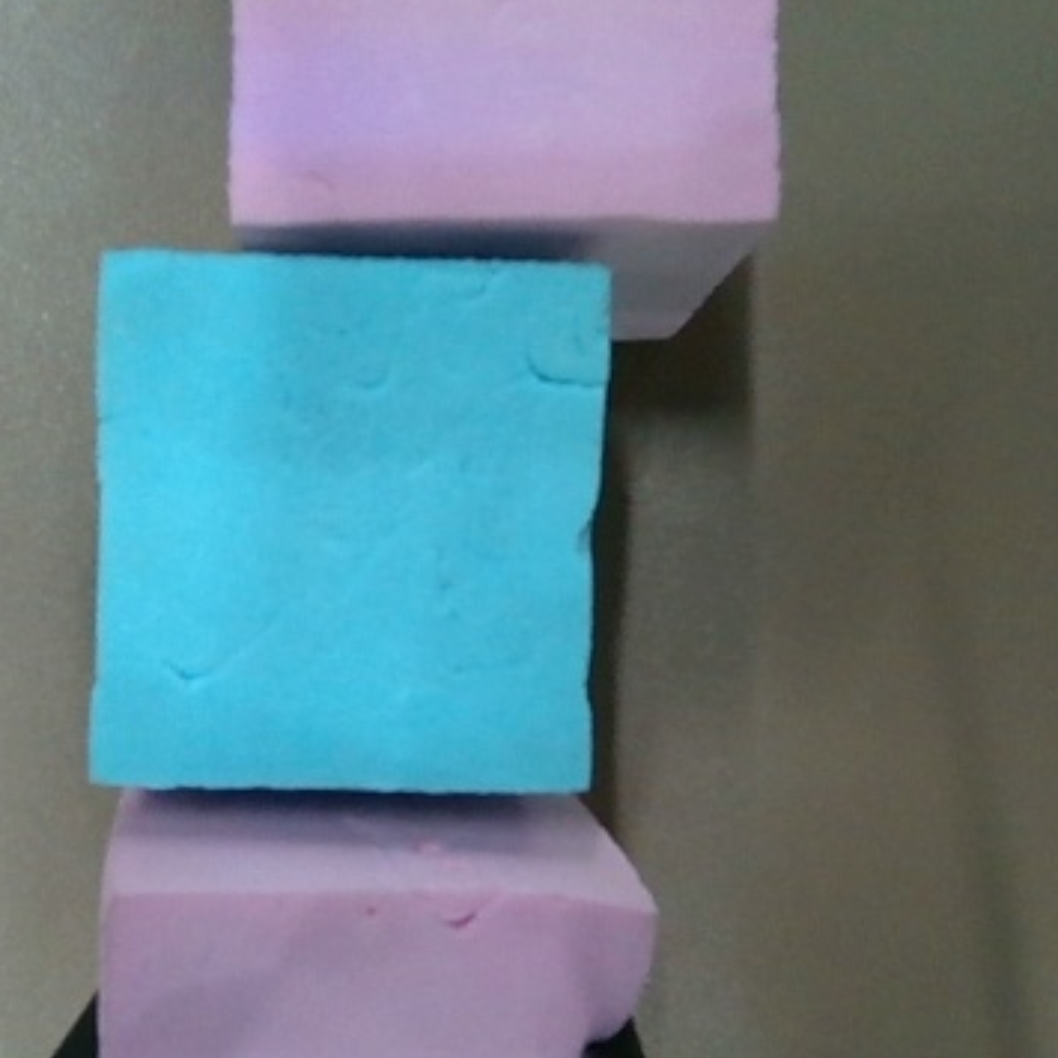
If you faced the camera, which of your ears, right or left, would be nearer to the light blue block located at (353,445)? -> right
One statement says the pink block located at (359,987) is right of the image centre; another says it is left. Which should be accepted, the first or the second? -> the second
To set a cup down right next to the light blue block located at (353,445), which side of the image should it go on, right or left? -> left
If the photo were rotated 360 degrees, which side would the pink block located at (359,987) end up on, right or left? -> left
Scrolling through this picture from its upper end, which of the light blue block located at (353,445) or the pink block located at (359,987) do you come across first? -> the light blue block
